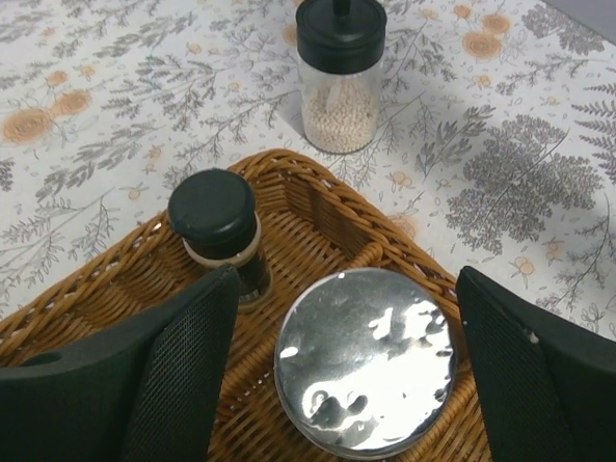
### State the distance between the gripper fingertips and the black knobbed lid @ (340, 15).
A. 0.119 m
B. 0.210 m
B.

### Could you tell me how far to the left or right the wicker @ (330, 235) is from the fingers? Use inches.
left: 0.6 in

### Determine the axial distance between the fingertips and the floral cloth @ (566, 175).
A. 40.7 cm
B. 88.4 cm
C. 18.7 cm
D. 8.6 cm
C.

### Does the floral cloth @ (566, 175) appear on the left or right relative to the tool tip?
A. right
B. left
A.

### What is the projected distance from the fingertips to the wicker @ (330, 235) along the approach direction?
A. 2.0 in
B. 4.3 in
B.

